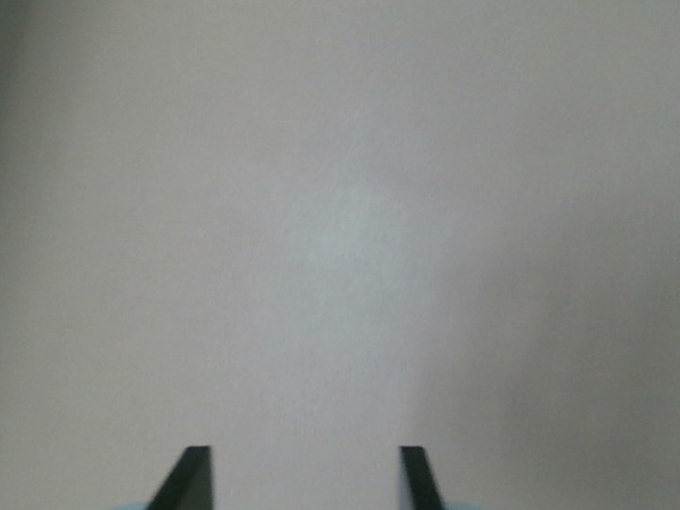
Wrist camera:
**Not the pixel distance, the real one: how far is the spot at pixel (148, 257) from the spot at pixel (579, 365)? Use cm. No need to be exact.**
Taking depth into account, the spot at pixel (148, 257) and the spot at pixel (579, 365) are 35 centimetres apart.

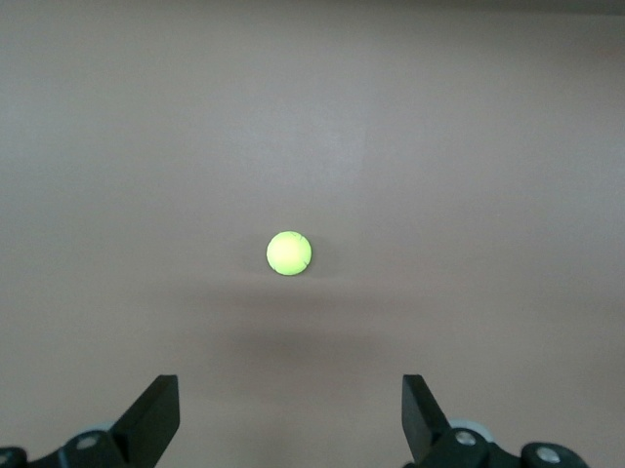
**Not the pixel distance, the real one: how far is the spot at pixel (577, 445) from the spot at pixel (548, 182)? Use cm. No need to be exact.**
Taking depth into account, the spot at pixel (577, 445) and the spot at pixel (548, 182) are 44 centimetres apart.

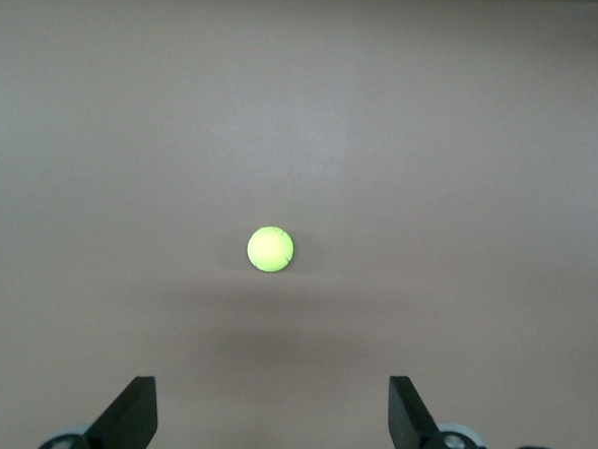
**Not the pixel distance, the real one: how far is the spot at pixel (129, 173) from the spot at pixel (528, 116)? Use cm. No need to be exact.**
Taking depth into account, the spot at pixel (129, 173) and the spot at pixel (528, 116) are 61 centimetres apart.

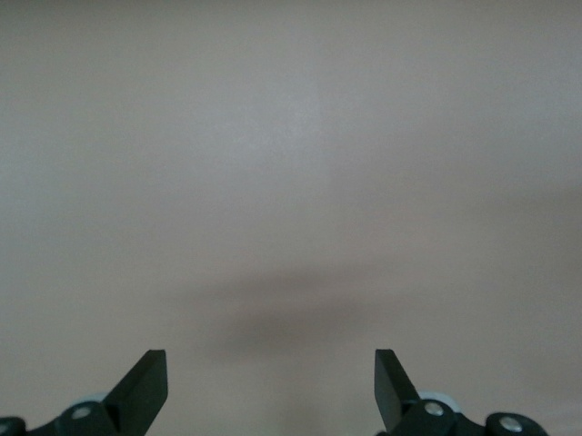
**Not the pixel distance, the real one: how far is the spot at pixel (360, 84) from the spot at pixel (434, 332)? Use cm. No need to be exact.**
Taking depth into account, the spot at pixel (360, 84) and the spot at pixel (434, 332) are 45 centimetres apart.

